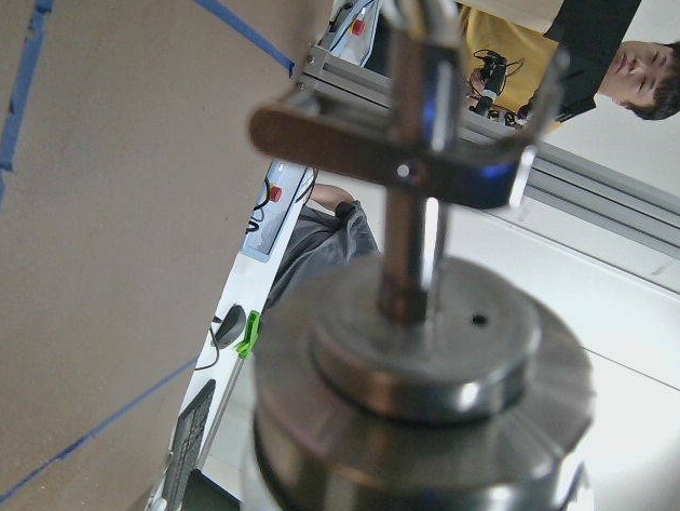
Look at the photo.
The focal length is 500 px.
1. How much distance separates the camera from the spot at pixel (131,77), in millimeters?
319mm
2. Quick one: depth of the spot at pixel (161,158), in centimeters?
39cm
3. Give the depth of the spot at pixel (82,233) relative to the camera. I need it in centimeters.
34cm
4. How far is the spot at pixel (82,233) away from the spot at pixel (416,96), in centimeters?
30cm
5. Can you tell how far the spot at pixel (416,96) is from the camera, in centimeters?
12cm
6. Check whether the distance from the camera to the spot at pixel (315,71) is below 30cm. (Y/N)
N
